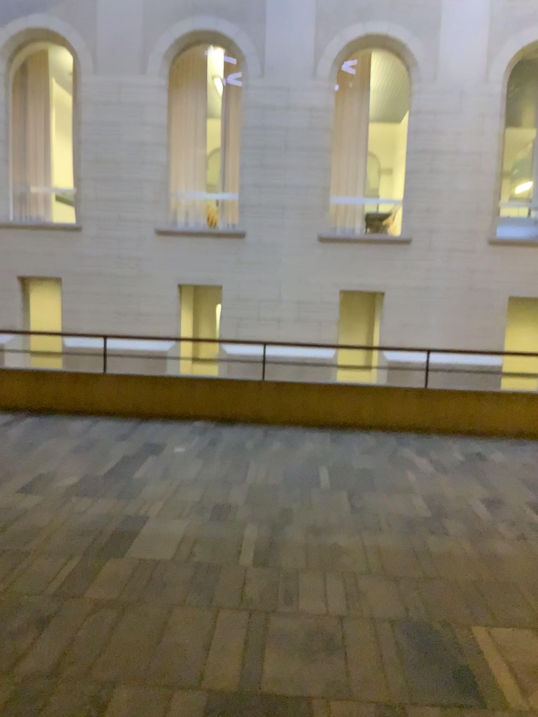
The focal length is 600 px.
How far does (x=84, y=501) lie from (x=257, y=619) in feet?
5.92

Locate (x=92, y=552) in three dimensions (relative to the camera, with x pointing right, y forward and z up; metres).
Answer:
(-0.98, 3.35, -1.12)

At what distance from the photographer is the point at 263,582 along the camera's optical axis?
3.11 meters

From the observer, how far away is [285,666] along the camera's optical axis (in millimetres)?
2426

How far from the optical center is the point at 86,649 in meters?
2.49

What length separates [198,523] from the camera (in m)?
3.81

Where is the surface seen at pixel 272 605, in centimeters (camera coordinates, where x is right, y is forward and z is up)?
(2, 289, -123)

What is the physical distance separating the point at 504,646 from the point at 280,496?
2001 millimetres

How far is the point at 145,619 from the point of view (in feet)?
8.94

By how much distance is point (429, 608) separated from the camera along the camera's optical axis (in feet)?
9.58

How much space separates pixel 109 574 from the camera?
10.2ft

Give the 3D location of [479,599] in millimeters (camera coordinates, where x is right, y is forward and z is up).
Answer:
(1066, 3027, -1256)

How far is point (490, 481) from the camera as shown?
482 cm

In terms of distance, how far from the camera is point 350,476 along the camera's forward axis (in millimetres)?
4887

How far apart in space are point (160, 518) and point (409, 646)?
184 cm
